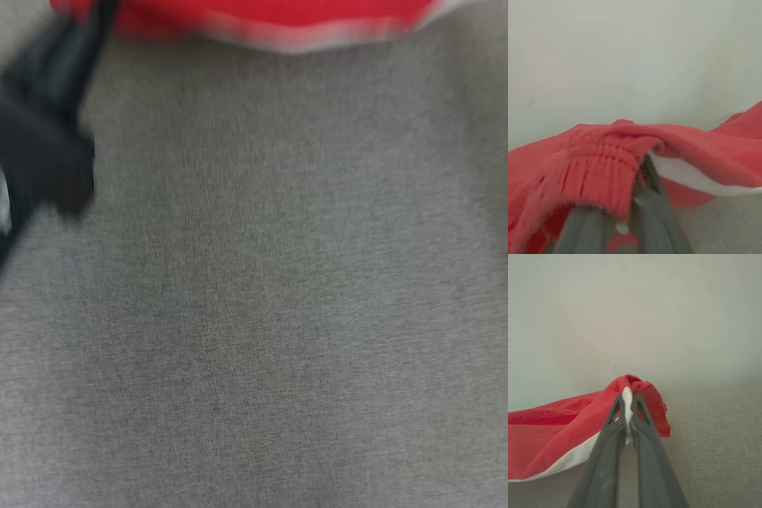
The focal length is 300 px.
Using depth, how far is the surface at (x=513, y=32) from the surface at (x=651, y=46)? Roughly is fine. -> 25 cm
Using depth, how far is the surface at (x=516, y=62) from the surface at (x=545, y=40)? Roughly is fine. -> 5 cm
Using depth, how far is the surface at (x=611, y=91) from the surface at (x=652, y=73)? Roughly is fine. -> 10 cm
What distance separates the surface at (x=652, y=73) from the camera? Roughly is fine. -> 56 cm
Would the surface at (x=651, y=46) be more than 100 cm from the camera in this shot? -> no
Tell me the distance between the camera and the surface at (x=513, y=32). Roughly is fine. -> 35 cm
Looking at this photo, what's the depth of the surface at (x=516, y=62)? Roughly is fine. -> 37 cm
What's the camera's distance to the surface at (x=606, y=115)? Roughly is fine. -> 53 cm
